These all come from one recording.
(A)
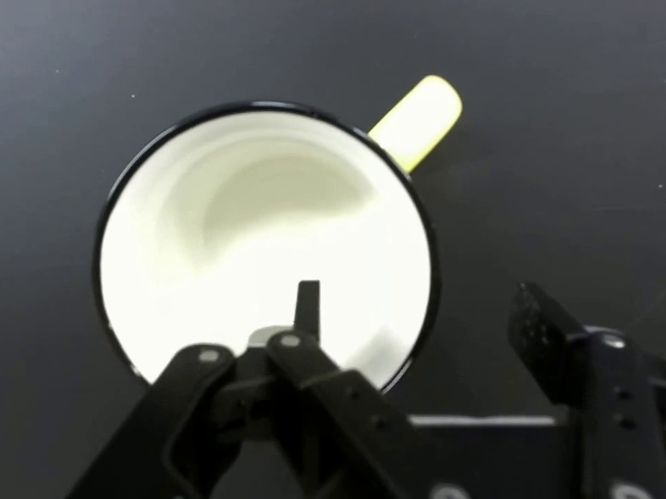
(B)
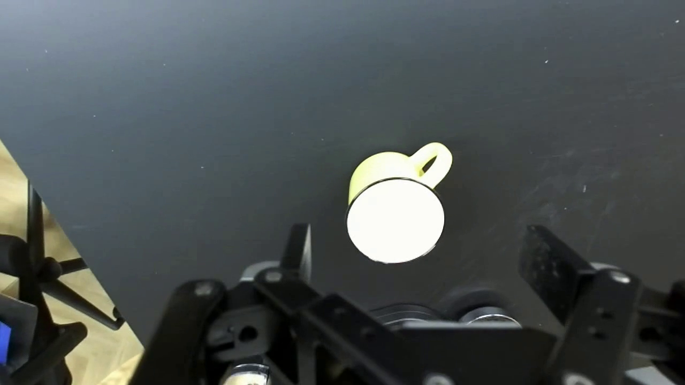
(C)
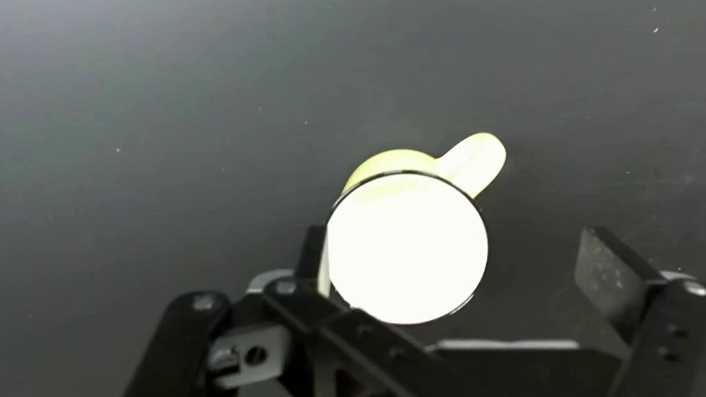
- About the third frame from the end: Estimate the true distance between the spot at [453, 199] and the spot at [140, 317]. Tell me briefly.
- About 137 mm apart.
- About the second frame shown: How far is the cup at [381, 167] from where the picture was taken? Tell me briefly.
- Roughly 389 mm.
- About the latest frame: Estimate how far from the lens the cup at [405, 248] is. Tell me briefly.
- Roughly 251 mm from the viewpoint.
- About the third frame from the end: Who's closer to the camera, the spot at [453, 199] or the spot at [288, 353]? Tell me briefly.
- The spot at [288, 353].
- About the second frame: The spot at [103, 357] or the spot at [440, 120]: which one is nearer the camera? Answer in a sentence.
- The spot at [440, 120] sits closer.
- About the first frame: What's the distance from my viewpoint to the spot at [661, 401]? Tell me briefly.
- Depth: 112 mm.
